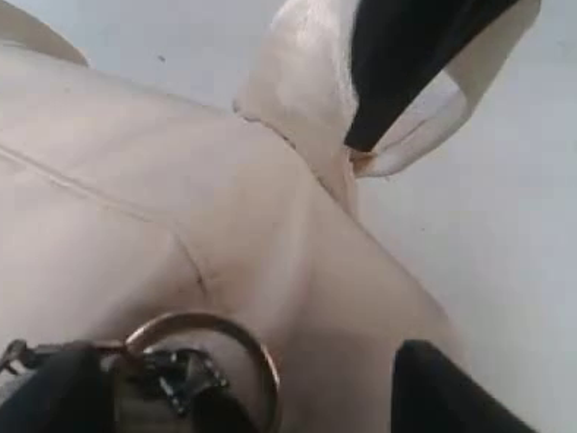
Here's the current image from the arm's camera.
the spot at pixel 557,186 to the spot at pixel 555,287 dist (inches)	2.7
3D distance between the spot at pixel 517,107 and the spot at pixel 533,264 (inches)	4.6
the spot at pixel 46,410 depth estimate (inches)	3.6
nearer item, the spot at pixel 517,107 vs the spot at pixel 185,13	spot at pixel 517,107
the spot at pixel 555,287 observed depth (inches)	14.0
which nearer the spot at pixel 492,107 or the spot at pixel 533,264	spot at pixel 533,264
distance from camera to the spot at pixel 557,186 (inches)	15.7
